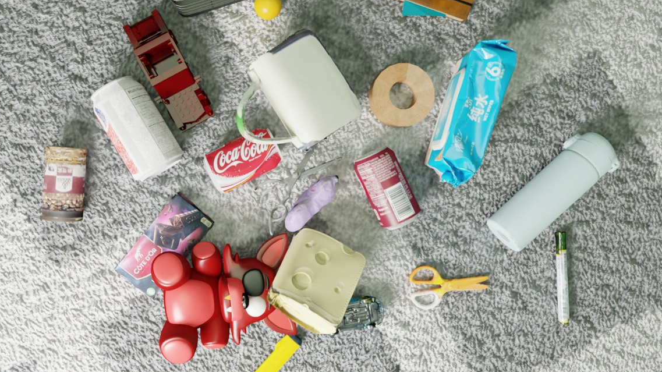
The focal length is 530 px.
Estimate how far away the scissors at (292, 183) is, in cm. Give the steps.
Edges: (340, 157), (270, 235)
Physical size across the view ≈ 15.2 cm
Size in the image = √((340 − 270)² + (235 − 157)²) = 105 px
Depth = focal length × physical size / size in the image = 530 × 15.2 / 105 = 76.7 cm
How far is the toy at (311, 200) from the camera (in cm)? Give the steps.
Edges: (285, 226), (337, 177)
Physical size across the view ≈ 10.6 cm
Size in the image = √((337 − 285)² + (226 − 177)²) = 71 px
Depth = focal length × physical size / size in the image = 530 × 10.6 / 71 = 79.1 cm
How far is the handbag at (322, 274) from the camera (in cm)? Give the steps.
Edges: (335, 239), (296, 324)
Physical size across the view ≈ 13.3 cm
Size in the image = √((335 − 296)² + (324 − 239)²) = 94 px
Depth = focal length × physical size / size in the image = 530 × 13.3 / 94 = 75.0 cm
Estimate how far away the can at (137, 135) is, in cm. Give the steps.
Edges: (108, 82), (162, 172)
Physical size across the view ≈ 14.8 cm
Size in the image = √((162 − 108)² + (172 − 82)²) = 105 px
Depth = focal length × physical size / size in the image = 530 × 14.8 / 105 = 74.7 cm
